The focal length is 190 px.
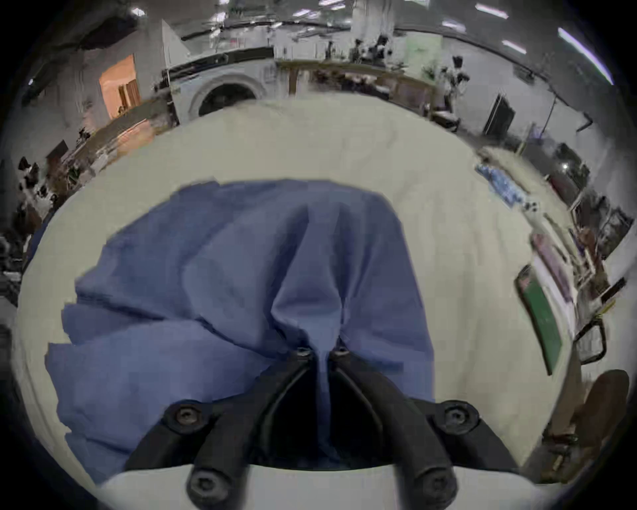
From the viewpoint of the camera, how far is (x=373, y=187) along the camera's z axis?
0.736 ft

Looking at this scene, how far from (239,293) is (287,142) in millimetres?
263

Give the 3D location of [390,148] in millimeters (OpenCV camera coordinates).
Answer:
(135, -201, 302)

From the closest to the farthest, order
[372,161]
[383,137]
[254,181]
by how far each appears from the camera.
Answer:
[254,181], [372,161], [383,137]

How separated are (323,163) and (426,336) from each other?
0.798 feet

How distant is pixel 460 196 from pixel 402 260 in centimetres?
19.2

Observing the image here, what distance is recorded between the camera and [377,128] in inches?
14.22

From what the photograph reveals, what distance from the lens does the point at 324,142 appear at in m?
0.290

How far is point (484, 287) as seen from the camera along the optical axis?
6.02 inches

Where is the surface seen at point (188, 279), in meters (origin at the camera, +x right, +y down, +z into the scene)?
(-0.126, 0.023, 0.155)

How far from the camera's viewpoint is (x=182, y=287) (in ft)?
0.501

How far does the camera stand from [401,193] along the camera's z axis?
0.731 ft

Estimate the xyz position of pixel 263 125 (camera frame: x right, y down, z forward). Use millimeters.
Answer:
(-121, -287, 341)

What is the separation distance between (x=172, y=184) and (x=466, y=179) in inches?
20.60

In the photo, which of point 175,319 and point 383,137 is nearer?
point 175,319

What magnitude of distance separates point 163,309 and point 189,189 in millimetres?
168

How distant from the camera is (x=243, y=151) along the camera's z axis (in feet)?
0.875

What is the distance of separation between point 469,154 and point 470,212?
36.1 centimetres

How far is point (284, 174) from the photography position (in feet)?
0.750

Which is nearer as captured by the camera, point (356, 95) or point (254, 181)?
point (254, 181)

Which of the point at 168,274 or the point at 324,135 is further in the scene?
the point at 324,135

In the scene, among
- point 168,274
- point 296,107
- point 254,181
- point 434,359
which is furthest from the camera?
point 296,107

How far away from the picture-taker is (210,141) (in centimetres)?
30.4
